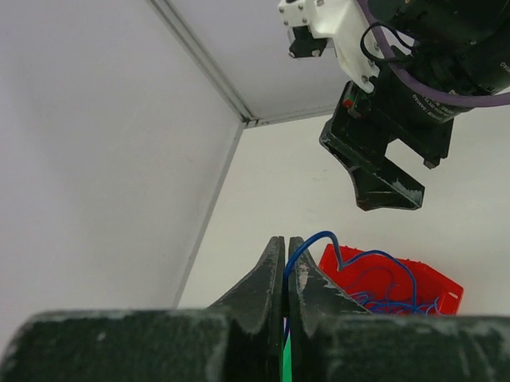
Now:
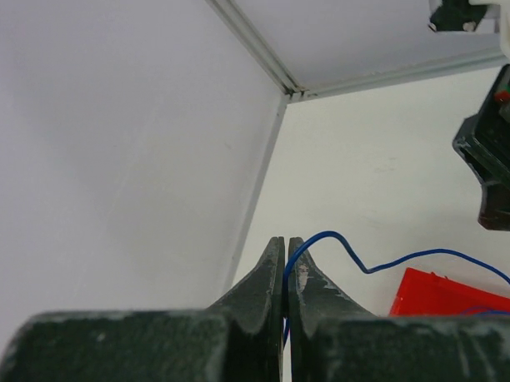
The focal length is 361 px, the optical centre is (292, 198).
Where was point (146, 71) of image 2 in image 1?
[123, 91]
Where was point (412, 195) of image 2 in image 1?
[339, 198]
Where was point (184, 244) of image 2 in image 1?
[146, 239]
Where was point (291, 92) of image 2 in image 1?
[247, 121]
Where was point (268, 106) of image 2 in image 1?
[227, 131]
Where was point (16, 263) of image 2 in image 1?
[0, 234]
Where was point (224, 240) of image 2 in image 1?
[182, 240]
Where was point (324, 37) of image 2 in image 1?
[275, 75]
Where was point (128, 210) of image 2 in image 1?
[100, 202]
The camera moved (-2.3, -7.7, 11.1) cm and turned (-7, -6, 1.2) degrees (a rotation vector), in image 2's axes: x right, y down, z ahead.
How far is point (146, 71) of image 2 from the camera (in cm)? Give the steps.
Same point in image 1: (123, 91)
Lens distortion: small
With the camera's turn undone = (123, 91) rotated by (7, 6, -1.2) degrees = (158, 50)
Shift in y = 50 − 71 = -21 px
Pixels from centre = 50 − 198 = -148 px
Depth = (focal length × move down − pixels from centre × move ahead) ÷ shift = (361 × (-7.7) − (-148) × 11.1) ÷ (-21) = (-2779.7 − (-1642.8)) ÷ (-21) = -1136.9 ÷ (-21) = 54.1 cm
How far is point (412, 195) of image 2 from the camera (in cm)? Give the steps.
Same point in image 1: (339, 198)
Lens distortion: small
With the camera's turn undone = (339, 198) rotated by (7, 6, -1.2) degrees = (378, 152)
Shift in y = 152 − 195 = -43 px
Pixels from centre = 152 − 198 = -46 px
Depth = (focal length × move down − pixels from centre × move ahead) ÷ shift = (361 × (-7.7) − (-46) × 11.1) ÷ (-43) = (-2779.7 − (-510.6)) ÷ (-43) = -2269.1 ÷ (-43) = 52.8 cm
